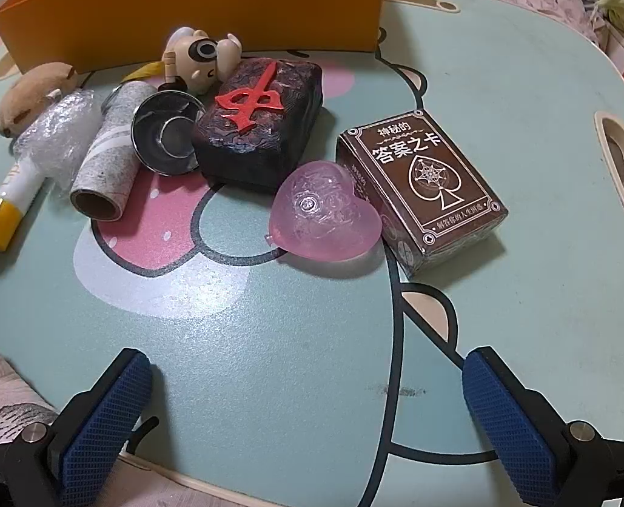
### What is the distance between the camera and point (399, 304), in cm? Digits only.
12.2

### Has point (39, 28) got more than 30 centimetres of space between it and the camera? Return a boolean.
false

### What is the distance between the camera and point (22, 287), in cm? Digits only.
12.3

